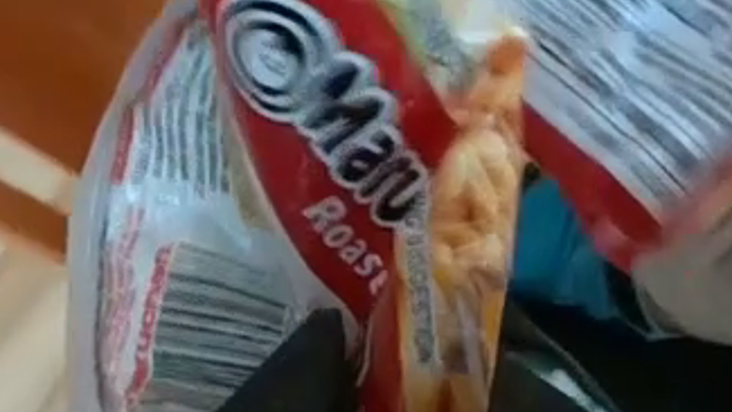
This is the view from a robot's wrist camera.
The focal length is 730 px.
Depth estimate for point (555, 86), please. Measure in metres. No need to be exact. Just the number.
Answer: 0.14
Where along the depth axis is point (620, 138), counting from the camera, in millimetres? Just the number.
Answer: 133
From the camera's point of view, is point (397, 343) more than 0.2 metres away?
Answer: no
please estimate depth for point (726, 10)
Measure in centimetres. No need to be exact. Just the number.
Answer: 13
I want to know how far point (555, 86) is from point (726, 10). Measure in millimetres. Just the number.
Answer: 32
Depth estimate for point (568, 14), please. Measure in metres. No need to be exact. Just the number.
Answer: 0.14
